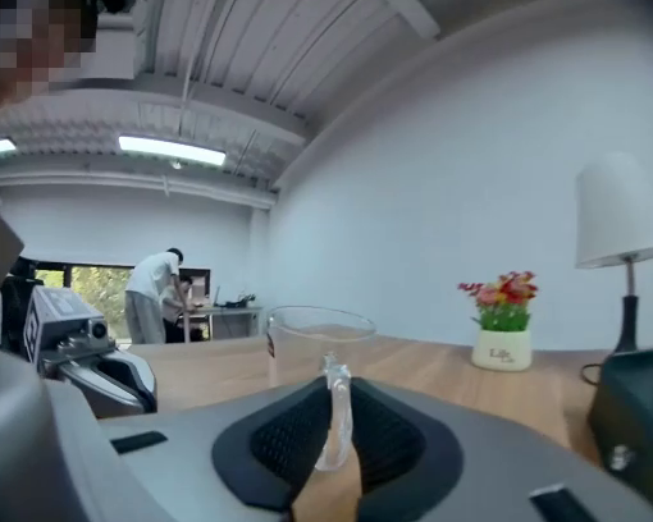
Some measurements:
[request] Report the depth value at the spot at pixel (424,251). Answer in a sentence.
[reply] I'd estimate 1.07 metres.
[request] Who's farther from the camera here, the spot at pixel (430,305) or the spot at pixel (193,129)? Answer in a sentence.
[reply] The spot at pixel (193,129) is the more distant one.
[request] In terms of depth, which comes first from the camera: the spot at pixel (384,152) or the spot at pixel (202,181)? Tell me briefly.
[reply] Looks like the spot at pixel (384,152).
